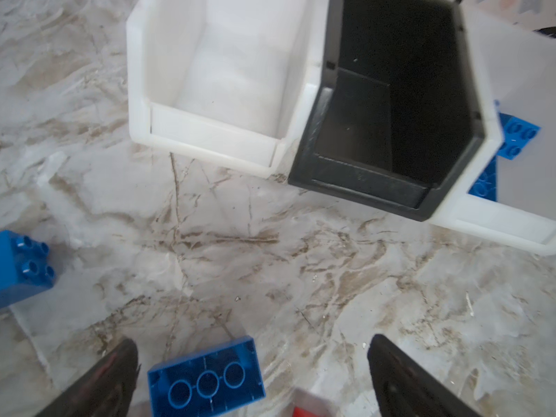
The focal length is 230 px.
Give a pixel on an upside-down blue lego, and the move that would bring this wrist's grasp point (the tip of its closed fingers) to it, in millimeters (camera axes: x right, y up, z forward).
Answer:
(206, 377), offset (-33, -42, 44)

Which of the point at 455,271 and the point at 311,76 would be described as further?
the point at 455,271

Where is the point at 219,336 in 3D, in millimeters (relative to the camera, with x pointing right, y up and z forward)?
(-42, -85, 158)

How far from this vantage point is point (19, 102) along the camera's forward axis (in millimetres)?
174

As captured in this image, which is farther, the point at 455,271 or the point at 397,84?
the point at 397,84

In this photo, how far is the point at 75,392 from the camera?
0.06m

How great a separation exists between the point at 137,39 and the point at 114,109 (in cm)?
8.4

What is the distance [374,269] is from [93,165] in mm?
247

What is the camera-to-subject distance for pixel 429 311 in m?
0.21

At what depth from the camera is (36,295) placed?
0.14m

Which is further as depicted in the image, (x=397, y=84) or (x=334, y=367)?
(x=397, y=84)

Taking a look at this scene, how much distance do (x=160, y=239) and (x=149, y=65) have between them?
4.47 inches

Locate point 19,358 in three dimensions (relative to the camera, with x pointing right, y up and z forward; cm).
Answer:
(-15.9, -8.6, 12.2)

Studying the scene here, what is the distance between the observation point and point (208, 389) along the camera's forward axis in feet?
0.43

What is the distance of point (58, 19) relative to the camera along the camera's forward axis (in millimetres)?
211

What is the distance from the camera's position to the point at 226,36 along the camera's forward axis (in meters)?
0.26

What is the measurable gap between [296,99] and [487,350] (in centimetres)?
24.8

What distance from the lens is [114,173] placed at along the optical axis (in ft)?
0.58
